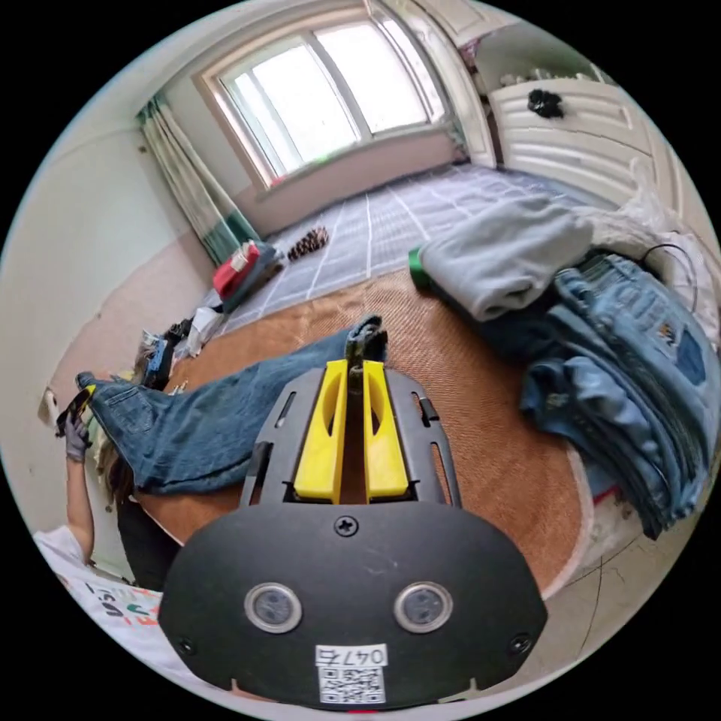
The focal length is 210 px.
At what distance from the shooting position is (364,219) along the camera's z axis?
1.070 metres

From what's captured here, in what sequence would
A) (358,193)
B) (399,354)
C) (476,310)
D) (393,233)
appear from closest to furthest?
(476,310) < (399,354) < (393,233) < (358,193)

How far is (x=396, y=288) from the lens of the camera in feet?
1.756

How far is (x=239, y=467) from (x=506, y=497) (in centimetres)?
42.3

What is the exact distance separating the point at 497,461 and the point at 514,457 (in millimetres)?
24

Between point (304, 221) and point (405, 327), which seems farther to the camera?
point (304, 221)

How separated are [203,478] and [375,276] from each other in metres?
0.687

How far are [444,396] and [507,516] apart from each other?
198mm

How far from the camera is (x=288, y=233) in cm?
165.6

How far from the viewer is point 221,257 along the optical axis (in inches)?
71.48

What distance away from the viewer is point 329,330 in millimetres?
543

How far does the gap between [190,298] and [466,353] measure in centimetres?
240.6

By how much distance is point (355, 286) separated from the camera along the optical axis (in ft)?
2.054

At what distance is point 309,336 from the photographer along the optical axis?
56.0 cm

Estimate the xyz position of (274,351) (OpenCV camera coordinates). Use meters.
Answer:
(-0.255, -0.059, 0.584)

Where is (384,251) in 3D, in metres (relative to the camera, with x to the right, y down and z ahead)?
(0.082, -0.439, 0.705)

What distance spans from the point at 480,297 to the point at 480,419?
6.88 inches

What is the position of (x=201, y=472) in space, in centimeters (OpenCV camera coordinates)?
(-33.0, 20.7, 33.3)

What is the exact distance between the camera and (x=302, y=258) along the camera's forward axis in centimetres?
100.8

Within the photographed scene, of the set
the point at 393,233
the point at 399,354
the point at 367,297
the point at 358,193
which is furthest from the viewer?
the point at 358,193

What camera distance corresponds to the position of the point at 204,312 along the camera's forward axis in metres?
0.951

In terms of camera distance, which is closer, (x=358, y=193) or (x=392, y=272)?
(x=392, y=272)

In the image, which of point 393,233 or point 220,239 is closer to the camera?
point 393,233
